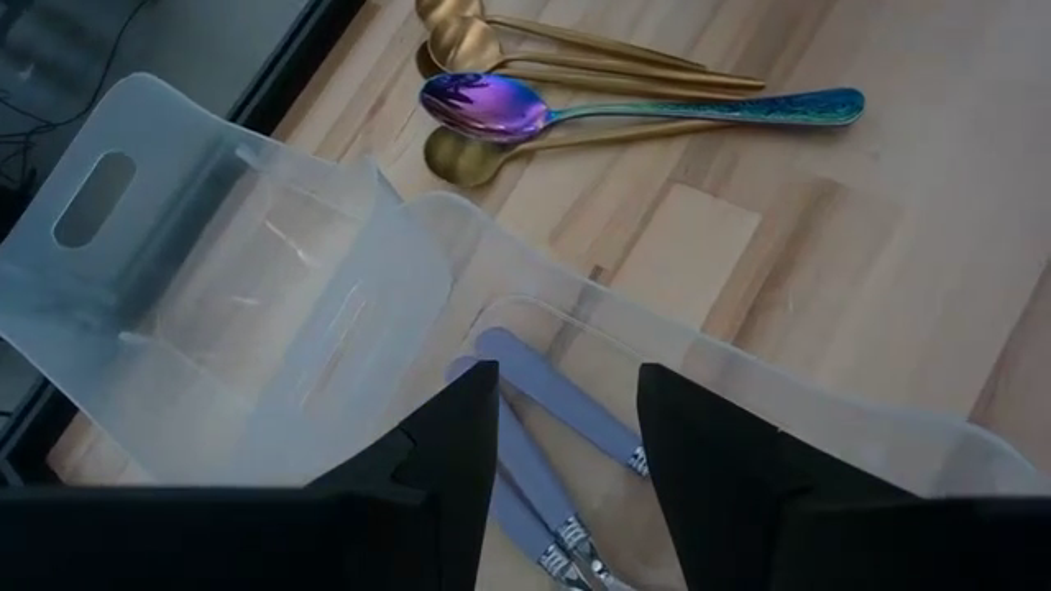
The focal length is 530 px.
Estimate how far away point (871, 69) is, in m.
0.233
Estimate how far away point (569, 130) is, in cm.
27.3
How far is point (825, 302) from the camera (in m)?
0.211
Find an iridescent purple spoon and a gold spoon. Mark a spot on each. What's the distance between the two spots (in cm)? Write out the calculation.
Iridescent purple spoon: at (483, 105), depth ≈ 26.6 cm
Gold spoon: at (465, 161), depth ≈ 27.1 cm
Gap in the image plane ≈ 2.9 cm
Depth gap = 27.1 - 26.6 = 0.5 cm
Distance = sqrt(gap in the image plane^2 + depth gap^2) = sqrt(2.9^2 + 0.5^2) = 2.9 cm
